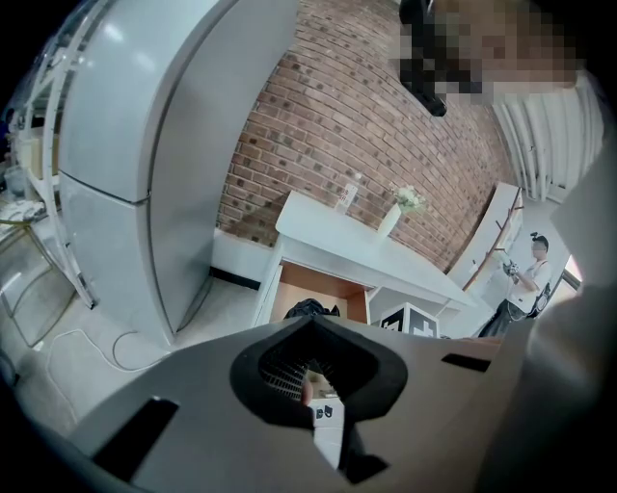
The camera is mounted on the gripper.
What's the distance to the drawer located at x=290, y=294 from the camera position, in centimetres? 42.6
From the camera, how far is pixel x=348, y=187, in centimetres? 67.0
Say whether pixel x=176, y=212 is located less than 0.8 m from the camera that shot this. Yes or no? Yes
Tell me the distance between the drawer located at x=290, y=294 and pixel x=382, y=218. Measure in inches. 30.9
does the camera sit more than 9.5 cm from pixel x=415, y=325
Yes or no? Yes
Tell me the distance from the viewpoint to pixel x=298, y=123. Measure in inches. 23.6
